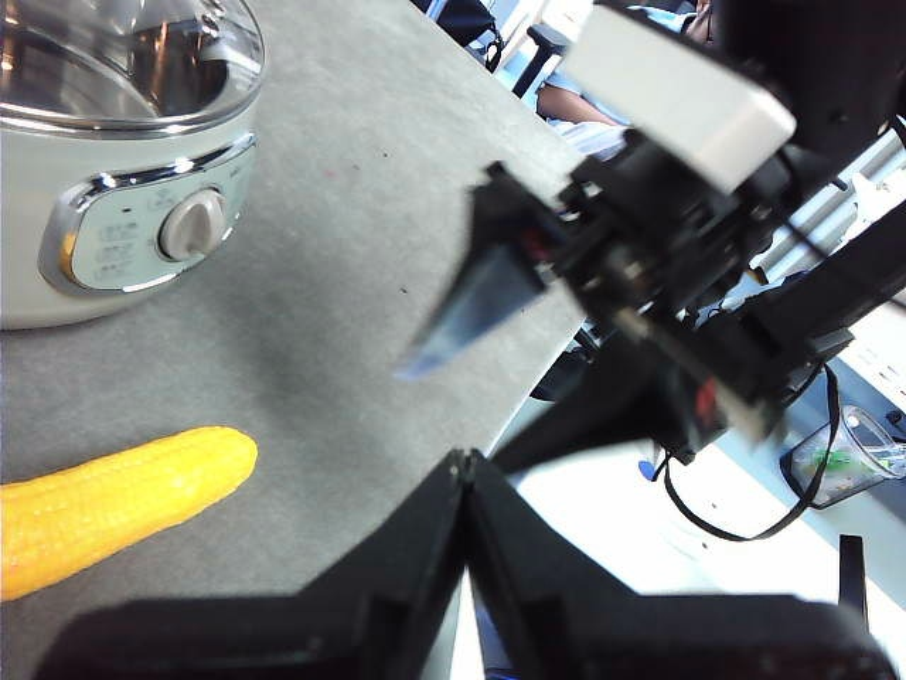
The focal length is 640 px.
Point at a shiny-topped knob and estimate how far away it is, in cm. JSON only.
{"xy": [193, 230], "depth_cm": 31.4}
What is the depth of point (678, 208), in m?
0.230
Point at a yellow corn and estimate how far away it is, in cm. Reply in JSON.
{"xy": [71, 517], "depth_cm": 25.4}
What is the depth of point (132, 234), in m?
0.290
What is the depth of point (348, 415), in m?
0.399
